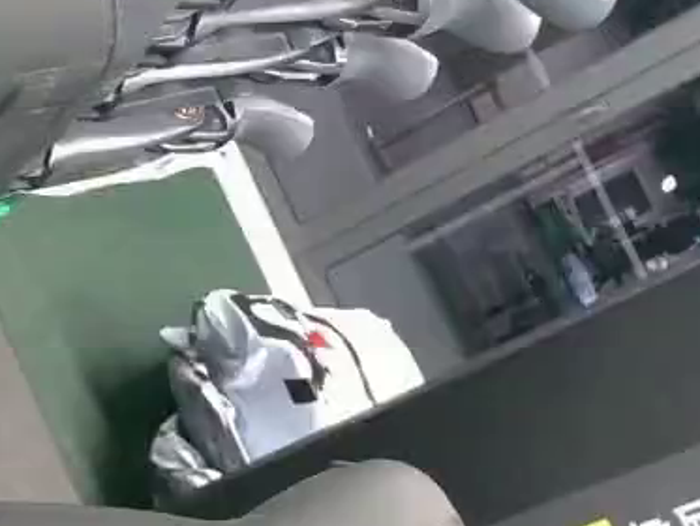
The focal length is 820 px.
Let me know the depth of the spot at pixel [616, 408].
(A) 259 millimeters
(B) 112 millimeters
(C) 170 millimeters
A
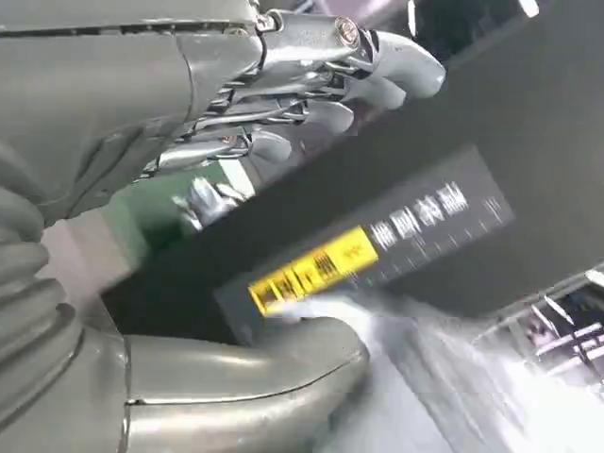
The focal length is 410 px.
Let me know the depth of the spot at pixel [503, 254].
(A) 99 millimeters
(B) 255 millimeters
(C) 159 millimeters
B
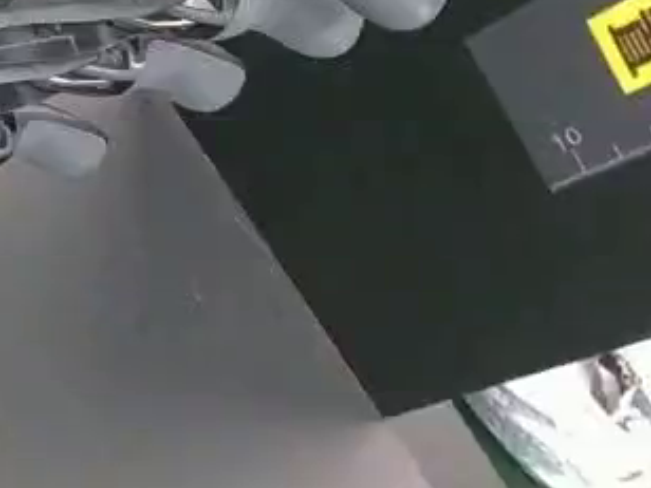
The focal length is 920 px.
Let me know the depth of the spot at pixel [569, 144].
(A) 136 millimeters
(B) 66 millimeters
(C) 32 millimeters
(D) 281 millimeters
D
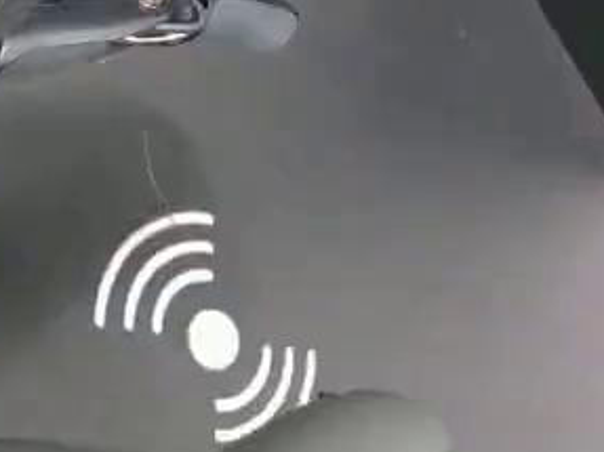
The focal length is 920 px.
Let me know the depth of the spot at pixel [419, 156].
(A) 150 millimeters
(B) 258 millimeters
B
